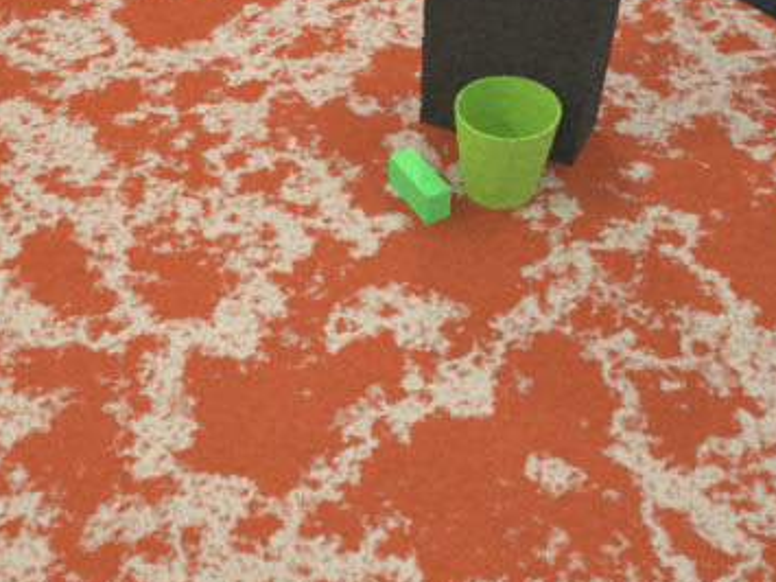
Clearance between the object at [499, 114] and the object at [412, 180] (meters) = 0.023
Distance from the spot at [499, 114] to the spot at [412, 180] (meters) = 0.105
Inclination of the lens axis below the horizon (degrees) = 47
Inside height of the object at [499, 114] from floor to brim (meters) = 0.077
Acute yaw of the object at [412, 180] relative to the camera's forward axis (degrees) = 30
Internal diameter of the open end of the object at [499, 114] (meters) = 0.083
